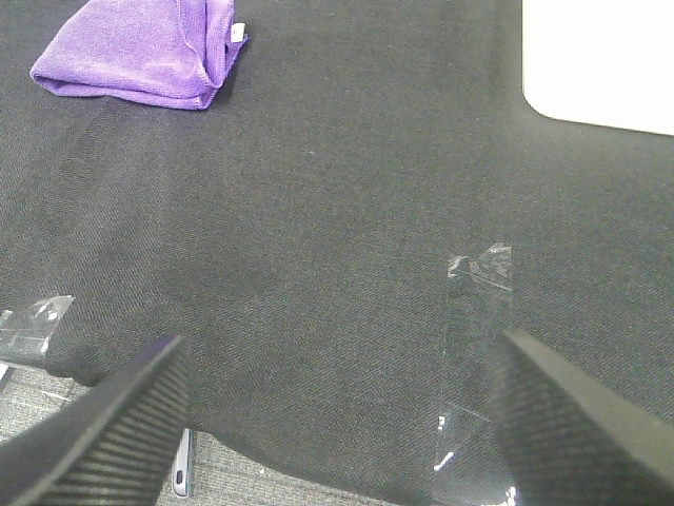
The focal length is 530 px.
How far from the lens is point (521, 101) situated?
19.77 inches

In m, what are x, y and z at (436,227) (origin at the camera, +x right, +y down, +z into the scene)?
(0.079, -0.006, 0.420)

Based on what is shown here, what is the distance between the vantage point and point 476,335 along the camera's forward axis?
370 mm

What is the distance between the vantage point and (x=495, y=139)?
47.4 cm

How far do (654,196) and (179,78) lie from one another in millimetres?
424

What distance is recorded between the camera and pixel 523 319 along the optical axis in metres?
0.38

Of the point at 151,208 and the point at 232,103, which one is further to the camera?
the point at 232,103

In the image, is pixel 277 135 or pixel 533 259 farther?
pixel 277 135

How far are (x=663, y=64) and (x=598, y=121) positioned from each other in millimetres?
118

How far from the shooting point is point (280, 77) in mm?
515

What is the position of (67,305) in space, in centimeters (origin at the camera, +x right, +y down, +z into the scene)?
(-19.0, 5.0, 37.6)

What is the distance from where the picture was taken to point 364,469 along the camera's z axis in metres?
0.33

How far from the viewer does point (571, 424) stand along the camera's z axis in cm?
8.6

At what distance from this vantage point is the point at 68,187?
434 mm

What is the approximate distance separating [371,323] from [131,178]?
9.20 inches

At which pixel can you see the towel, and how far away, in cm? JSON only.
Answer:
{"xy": [142, 54], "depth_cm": 49.5}

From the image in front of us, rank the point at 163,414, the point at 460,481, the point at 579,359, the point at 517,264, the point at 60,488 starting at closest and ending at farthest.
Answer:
the point at 60,488 → the point at 163,414 → the point at 460,481 → the point at 579,359 → the point at 517,264

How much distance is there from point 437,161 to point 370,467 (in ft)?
0.83
